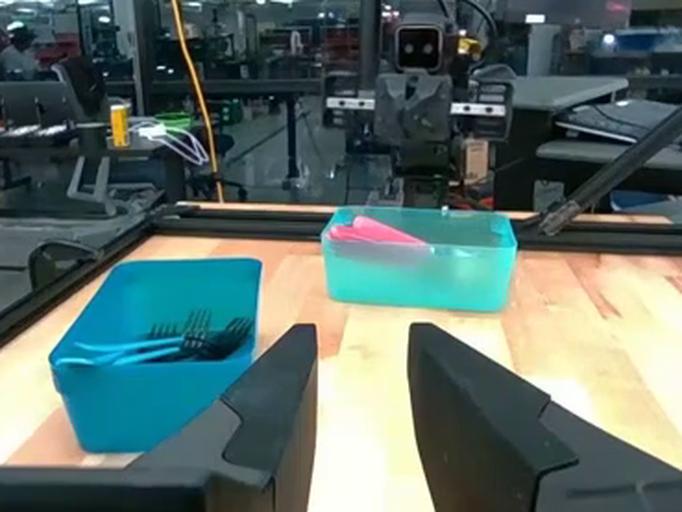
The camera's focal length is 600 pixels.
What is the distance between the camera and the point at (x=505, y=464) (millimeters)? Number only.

67

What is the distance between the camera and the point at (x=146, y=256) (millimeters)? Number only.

724

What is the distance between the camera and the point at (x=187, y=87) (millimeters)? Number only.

3448

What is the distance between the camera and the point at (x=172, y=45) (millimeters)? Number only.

3480

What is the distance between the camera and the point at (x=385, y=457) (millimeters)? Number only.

377

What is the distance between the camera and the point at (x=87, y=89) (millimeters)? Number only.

3129

